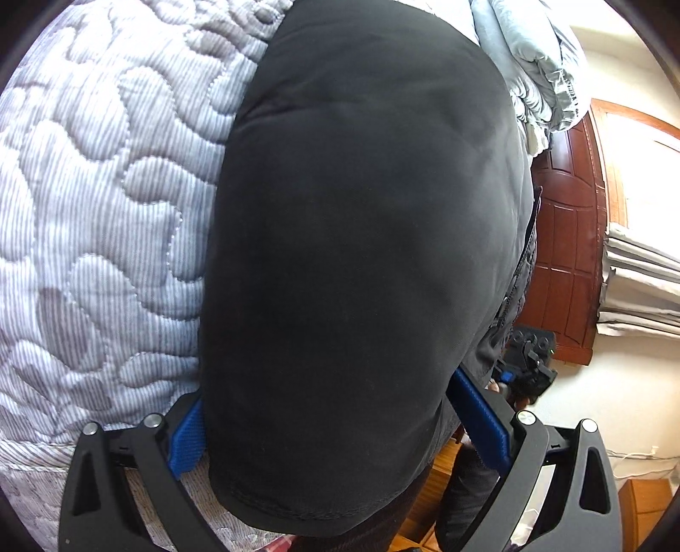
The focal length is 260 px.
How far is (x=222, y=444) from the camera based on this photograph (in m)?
0.071

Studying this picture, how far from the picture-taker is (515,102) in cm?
62.0

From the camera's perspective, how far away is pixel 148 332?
6.8 cm

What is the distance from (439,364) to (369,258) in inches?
1.59

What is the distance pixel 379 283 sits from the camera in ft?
0.205

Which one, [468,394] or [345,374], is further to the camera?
[468,394]

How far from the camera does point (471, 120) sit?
0.213 feet

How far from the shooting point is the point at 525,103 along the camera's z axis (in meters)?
0.630

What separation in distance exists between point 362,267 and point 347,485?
69 mm

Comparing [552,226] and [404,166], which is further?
[552,226]

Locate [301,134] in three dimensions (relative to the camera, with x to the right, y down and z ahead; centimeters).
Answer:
(-1.0, -4.0, 5.9)

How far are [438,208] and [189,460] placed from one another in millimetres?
109

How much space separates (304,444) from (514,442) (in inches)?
2.55

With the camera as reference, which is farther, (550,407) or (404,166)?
(550,407)

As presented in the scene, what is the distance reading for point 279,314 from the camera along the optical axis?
62 mm

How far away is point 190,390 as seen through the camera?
86 mm

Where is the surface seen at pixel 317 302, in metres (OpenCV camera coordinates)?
(-0.005, 0.003, 0.062)
